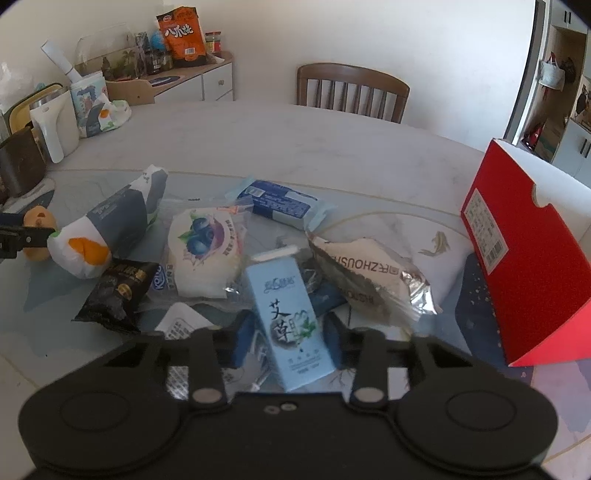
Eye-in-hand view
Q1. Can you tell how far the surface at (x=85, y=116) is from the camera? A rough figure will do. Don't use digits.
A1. Seventeen inches.

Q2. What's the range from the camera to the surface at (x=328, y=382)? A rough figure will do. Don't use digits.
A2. Six inches.

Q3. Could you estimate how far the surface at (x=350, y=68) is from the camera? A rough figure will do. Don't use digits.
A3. Thirty-five inches.

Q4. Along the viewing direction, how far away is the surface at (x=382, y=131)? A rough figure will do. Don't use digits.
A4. Eighteen inches.

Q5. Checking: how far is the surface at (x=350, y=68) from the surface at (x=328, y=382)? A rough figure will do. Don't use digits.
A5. Forty-four inches.

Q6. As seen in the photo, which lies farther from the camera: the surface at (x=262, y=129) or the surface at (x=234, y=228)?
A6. The surface at (x=262, y=129).

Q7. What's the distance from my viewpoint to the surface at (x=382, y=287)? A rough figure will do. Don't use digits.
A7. Six inches.

